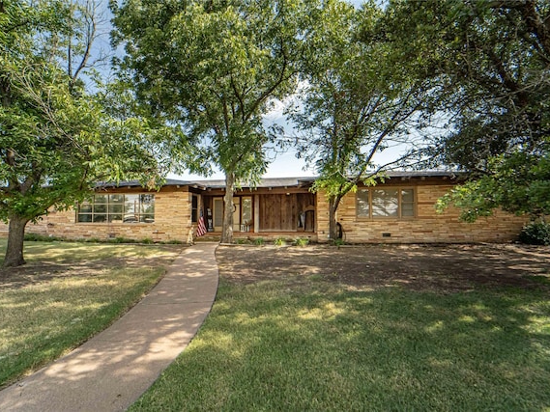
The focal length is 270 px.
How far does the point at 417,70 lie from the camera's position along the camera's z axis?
5862mm

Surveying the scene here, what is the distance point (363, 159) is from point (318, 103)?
7.61 ft

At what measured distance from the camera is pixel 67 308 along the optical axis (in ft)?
14.7

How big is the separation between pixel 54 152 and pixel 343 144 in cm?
748

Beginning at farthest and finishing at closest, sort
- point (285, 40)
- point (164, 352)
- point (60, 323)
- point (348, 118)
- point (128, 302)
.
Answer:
point (285, 40) > point (348, 118) > point (128, 302) > point (60, 323) > point (164, 352)

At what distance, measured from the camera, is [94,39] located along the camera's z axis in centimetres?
830

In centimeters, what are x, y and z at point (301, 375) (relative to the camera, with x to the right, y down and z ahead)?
(25, 166, 268)

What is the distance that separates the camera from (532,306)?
447cm

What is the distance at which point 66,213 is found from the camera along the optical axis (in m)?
14.4

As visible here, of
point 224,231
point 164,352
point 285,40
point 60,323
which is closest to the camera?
point 164,352

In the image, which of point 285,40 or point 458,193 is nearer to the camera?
point 458,193

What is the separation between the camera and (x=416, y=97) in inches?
290

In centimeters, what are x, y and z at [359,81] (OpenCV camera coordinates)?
(216, -323, 718)

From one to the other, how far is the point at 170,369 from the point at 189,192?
38.4 ft

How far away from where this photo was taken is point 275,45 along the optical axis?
383 inches

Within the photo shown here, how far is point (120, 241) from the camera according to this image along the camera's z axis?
43.3 ft

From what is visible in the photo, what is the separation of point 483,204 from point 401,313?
2790mm

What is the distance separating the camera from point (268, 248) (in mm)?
10833

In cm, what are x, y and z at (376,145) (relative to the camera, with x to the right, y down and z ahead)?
(341, -206, 938)

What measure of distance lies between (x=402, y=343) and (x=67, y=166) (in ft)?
24.8

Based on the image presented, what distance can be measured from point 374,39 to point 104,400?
314 inches

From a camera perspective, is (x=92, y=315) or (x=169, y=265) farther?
(x=169, y=265)

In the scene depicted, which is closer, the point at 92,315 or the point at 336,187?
the point at 92,315
